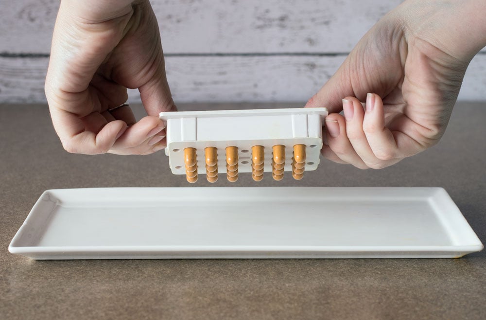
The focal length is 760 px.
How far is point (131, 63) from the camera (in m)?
0.502
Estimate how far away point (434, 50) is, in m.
0.459
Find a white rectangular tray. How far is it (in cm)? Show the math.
Pixel: (243, 224)
Endpoints: (22, 224), (468, 224)
Size in the image = 468 - 22 = 446 px
Actual size ~ 28.5 cm
Distance from the camera = focal length * actual size / size in the image = 760 * 28.5 / 446 = 48.6 cm
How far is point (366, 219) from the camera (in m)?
0.492
